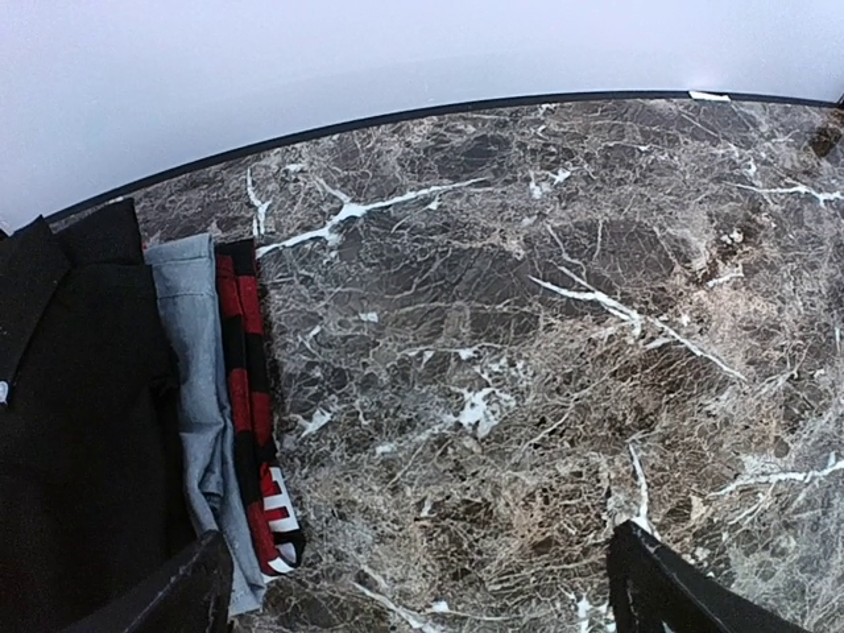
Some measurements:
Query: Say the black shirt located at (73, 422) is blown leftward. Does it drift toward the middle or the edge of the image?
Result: the edge
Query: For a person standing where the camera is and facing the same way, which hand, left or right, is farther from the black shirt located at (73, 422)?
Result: right
